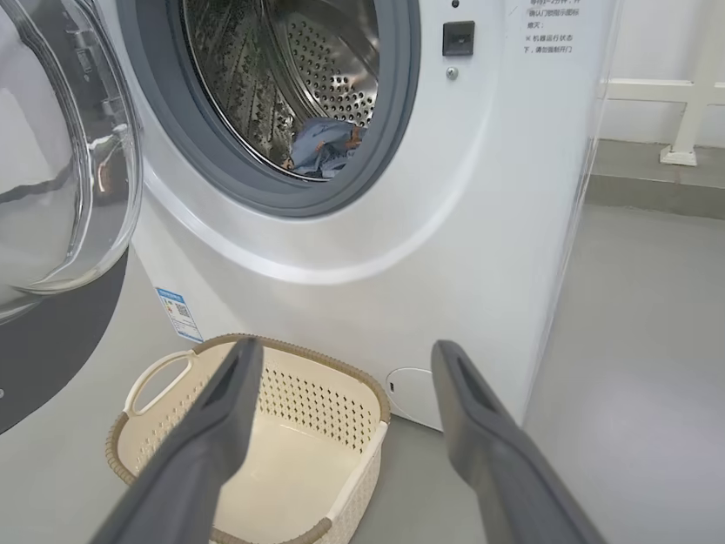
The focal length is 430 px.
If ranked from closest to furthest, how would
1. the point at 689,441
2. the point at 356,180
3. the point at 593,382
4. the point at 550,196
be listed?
the point at 550,196, the point at 356,180, the point at 689,441, the point at 593,382

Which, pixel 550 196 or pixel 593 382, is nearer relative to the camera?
pixel 550 196

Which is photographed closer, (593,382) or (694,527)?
(694,527)

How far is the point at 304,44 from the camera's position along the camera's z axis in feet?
2.154

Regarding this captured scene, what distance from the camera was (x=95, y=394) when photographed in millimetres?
652

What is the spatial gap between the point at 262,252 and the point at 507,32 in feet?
1.136

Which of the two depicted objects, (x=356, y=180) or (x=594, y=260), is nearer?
(x=356, y=180)

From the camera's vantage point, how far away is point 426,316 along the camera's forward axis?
0.429 m

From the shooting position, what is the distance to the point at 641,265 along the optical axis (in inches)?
31.57

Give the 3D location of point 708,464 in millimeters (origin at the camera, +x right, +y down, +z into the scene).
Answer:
(389, 216, 484)

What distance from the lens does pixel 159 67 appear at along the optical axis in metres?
0.446

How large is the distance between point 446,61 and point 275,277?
0.297m

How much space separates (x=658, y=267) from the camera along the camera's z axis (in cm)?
79.5

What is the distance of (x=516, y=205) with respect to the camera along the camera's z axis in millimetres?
327

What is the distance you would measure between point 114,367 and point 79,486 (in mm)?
229

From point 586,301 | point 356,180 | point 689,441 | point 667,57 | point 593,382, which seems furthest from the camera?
point 667,57

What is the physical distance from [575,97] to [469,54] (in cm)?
7.8

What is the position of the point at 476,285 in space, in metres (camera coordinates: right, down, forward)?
(0.100, 0.012, 0.381)

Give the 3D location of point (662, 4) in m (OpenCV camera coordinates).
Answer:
(0.586, -0.522, 0.848)

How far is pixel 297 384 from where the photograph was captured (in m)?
0.529

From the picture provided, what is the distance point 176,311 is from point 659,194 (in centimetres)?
97.6

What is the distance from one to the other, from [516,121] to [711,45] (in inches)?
32.68

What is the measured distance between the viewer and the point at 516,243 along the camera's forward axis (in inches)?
13.53
